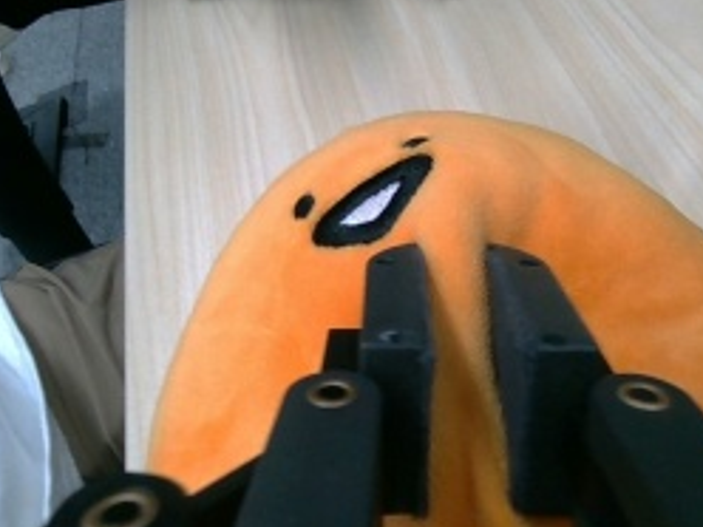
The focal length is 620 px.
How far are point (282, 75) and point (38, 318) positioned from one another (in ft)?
0.599

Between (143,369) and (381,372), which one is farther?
(143,369)

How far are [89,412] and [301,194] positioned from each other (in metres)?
0.232

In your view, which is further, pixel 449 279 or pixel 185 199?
pixel 185 199

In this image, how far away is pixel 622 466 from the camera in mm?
59

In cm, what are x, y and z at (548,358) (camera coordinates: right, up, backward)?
(2.3, -1.1, -7.2)

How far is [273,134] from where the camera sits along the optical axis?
0.858 feet

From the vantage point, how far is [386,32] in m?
0.276

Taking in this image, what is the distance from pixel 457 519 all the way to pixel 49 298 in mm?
313

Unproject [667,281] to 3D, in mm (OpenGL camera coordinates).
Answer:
(61, -4, -116)

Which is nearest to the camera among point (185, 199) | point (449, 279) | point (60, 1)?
point (449, 279)

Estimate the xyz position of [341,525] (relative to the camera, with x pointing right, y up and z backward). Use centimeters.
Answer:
(-0.1, -2.2, -5.1)

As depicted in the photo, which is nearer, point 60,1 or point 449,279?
point 449,279

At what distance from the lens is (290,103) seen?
268mm

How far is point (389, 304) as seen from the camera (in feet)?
0.275

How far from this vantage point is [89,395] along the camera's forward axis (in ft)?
1.063

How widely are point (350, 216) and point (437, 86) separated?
14.1 cm

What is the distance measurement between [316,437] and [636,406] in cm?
3.4

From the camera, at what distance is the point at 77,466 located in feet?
1.032

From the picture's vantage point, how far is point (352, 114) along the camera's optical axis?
10.07 inches

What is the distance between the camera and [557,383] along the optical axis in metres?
0.072

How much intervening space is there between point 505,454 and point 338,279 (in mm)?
48

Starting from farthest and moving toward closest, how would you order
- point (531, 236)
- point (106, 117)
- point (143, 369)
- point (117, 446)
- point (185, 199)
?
point (106, 117) → point (117, 446) → point (185, 199) → point (143, 369) → point (531, 236)
